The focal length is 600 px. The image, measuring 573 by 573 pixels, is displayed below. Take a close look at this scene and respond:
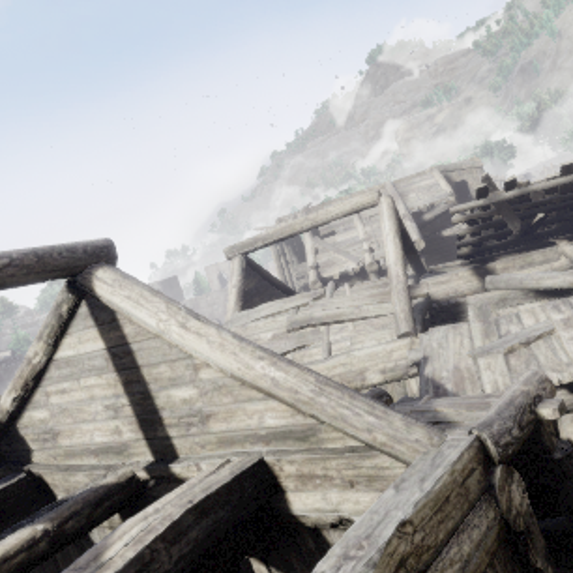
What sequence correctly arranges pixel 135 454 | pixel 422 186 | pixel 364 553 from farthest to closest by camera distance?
pixel 422 186 → pixel 135 454 → pixel 364 553

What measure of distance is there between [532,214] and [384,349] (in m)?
7.96

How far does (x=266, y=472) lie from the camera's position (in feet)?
20.9

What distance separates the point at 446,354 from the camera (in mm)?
11541

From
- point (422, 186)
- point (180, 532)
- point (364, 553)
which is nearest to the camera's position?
point (364, 553)

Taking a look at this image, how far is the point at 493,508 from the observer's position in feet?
16.3

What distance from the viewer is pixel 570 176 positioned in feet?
52.7

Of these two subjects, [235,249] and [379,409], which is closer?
[379,409]

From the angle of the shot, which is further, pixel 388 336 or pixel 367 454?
pixel 388 336

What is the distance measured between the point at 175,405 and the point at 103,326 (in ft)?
4.71

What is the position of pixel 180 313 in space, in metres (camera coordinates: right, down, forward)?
(-1.18, 0.29, 7.01)

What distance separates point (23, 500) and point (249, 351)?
4.54 meters

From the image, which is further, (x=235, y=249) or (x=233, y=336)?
(x=235, y=249)

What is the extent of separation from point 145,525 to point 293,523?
1607mm

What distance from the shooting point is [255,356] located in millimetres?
6349

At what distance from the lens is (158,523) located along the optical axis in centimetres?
553

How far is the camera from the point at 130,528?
5.60m

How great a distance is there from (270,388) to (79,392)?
3442 millimetres

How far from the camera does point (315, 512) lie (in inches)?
241

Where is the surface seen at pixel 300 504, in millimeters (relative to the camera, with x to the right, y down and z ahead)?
(172, 2187, 6234)

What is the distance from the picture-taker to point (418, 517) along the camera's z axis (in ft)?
14.0

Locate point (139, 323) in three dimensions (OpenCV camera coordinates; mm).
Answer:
(-1687, 410, 7231)

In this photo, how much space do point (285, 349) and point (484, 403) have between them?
7489mm
